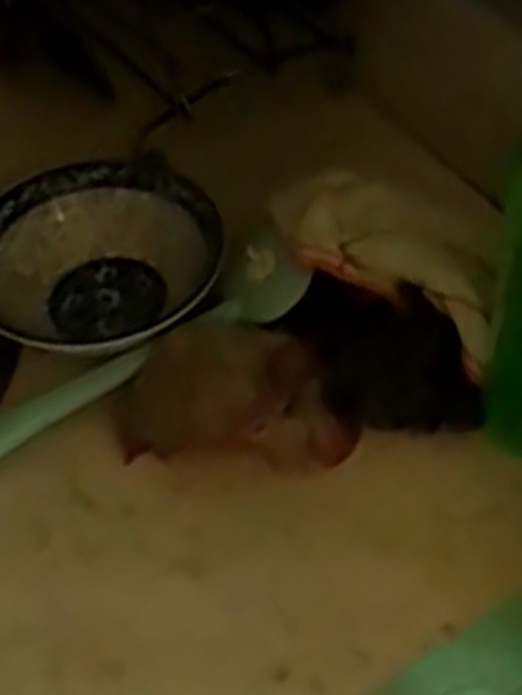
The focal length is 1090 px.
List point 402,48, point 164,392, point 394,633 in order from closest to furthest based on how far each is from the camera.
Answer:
point 394,633 → point 164,392 → point 402,48

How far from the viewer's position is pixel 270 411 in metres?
0.567

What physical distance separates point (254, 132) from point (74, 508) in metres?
0.314

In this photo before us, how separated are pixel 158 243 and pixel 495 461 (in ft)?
0.823

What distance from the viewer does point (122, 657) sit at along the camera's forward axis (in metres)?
0.518

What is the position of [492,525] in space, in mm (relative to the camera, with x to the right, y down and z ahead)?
(119, 92, 550)

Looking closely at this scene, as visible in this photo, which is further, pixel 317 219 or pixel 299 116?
pixel 299 116

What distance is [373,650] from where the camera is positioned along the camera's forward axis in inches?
20.17

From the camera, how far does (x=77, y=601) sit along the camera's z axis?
538 millimetres

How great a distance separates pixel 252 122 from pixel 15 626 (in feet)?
1.271

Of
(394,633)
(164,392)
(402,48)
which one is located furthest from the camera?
(402,48)

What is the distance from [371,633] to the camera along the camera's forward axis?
0.517 m

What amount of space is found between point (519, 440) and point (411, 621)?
0.376 ft

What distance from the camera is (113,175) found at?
2.216 ft

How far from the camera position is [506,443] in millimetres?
569

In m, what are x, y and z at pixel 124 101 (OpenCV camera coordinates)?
(-0.095, -0.172, 0.779)

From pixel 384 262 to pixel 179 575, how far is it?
0.197m

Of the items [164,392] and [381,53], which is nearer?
[164,392]

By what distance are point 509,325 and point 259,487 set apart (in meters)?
0.155

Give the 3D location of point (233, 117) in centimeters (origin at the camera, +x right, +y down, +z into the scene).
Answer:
(-1.8, -15.7, 75.2)

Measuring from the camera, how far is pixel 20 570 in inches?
21.88

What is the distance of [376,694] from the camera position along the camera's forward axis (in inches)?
19.69
